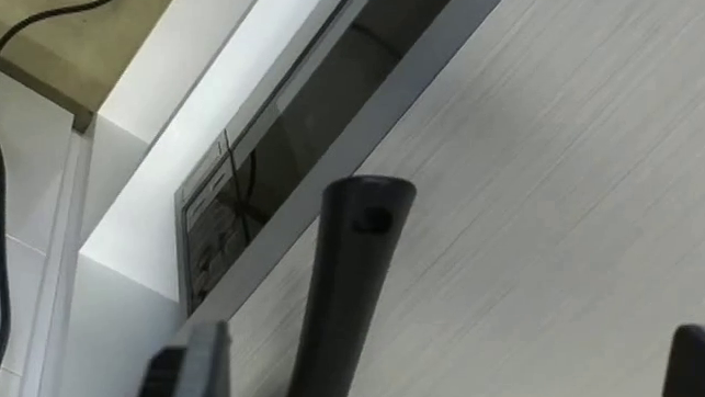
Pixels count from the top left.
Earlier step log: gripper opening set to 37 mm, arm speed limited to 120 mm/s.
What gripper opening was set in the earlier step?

37 mm

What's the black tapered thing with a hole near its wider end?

It's a handle, like one from a pan or kitchen utensil.

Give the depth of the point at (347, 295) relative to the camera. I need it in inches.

11.8 inches.

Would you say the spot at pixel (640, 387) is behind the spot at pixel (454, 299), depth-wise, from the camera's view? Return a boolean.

True

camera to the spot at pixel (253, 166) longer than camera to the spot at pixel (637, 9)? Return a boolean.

True

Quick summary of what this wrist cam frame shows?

A black handle with a hole near its end sticks up in front of a pale streaked surface, with a dark glossy panel in a grey frame and white panels to the left.

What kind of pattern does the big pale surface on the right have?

It has fine, streaky diagonal lines, a bit like wood grain.

